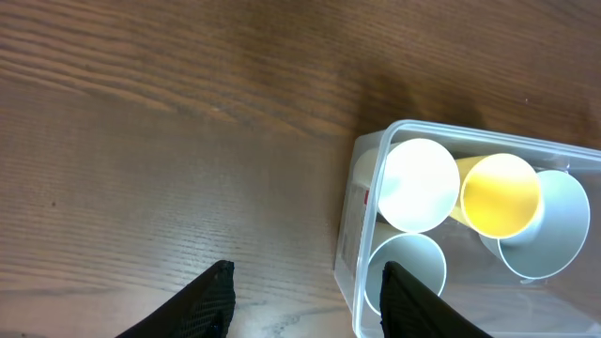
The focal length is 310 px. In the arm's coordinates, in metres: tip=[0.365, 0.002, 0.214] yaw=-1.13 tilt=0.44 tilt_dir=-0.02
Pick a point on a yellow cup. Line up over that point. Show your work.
Yellow cup: pixel (498, 205)
Spot straight below the gripper: (257, 187)
Gap right in the picture ≈ 0.223 m
Gap up in the picture ≈ -0.010 m
Picture right, in the arm's axes = (cos(yaw), sin(yaw)) = (cos(-1.13), sin(-1.13)) = (0.427, -0.904)
Picture up, in the arm's axes = (-sin(yaw), cos(yaw)) = (0.904, 0.427)
Move = gap right * picture right + gap up * picture up = 0.223 * (0.427, -0.904) + (-0.010) * (0.904, 0.427) = (0.086, -0.206) m
New position = tip + move = (0.365, 0.002) + (0.086, -0.206) = (0.451, -0.204) m
Length of the move = sqrt(0.086^2 + (-0.206)^2) = 0.223 m
Lined up to begin with (within 0.02 m)? 0.223 >= 0.02, so no
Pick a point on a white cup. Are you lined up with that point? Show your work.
White cup: pixel (537, 253)
Spot straight below the gripper: (257, 187)
Gap right in the picture ≈ 0.321 m
Gap up in the picture ≈ -0.077 m
Picture right, in the arm's axes = (cos(yaw), sin(yaw)) = (cos(-1.13), sin(-1.13)) = (0.427, -0.904)
Picture up, in the arm's axes = (-sin(yaw), cos(yaw)) = (0.904, 0.427)
Move = gap right * picture right + gap up * picture up = 0.321 * (0.427, -0.904) + (-0.077) * (0.904, 0.427) = (0.067, -0.323) m
New position = tip + move = (0.365, 0.002) + (0.067, -0.323) = (0.432, -0.321) m
Length of the move = sqrt(0.067^2 + (-0.323)^2) = 0.330 m
Lined up (within 0.02 m)? 0.330 >= 0.02, so no
